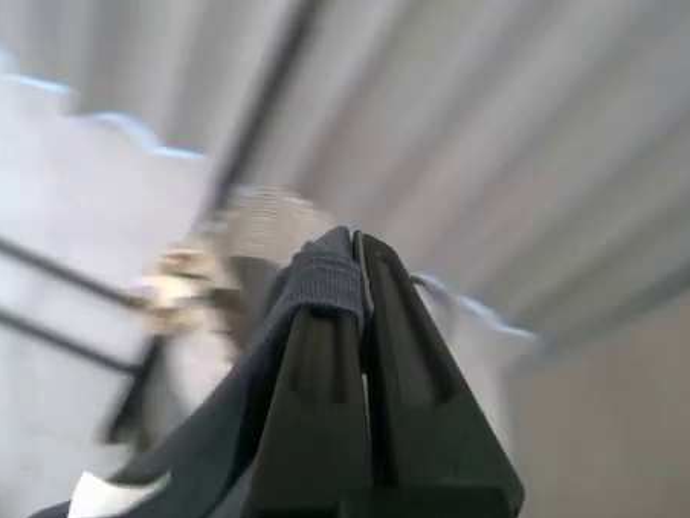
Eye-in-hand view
What's the camera's distance to the surface at (93, 385)?
886 mm.
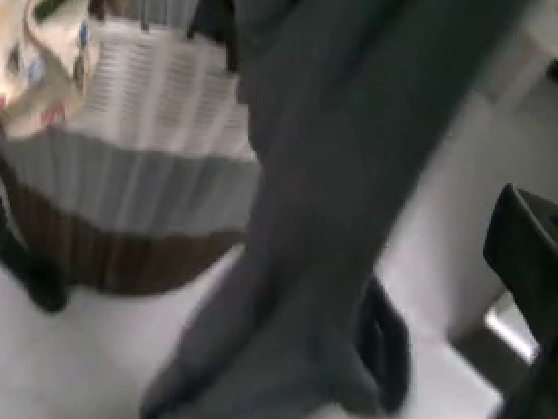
What's the camera's distance to the surface at (175, 315)?
894 mm.
